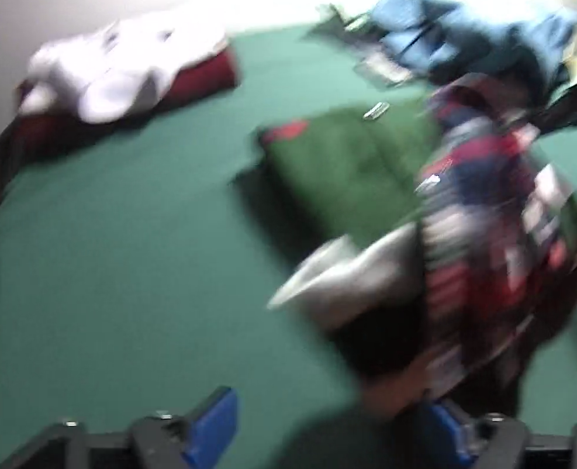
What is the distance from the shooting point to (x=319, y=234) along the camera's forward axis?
28.8cm

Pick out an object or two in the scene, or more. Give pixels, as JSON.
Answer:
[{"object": "plaid shirt", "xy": [490, 230]}]

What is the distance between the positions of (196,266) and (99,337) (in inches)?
3.41

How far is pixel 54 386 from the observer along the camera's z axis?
246 millimetres

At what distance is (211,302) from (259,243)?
62 mm

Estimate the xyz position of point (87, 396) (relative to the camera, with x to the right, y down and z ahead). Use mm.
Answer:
(-130, 97, 241)

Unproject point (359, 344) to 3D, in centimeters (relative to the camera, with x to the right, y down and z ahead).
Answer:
(4.3, 6.7, 25.7)

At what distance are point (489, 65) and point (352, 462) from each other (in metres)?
0.46

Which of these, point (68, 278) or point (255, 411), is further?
point (68, 278)

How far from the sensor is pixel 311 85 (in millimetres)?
521

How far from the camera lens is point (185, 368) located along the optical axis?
0.25 meters

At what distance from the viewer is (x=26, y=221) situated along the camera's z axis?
1.200 feet

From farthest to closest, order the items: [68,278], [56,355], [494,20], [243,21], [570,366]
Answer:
1. [243,21]
2. [494,20]
3. [68,278]
4. [56,355]
5. [570,366]

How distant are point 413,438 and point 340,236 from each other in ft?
0.44

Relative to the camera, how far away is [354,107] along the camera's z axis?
1.207 feet

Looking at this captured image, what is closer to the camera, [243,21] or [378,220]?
[378,220]

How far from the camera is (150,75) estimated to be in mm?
439

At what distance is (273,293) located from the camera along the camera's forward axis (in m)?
0.29
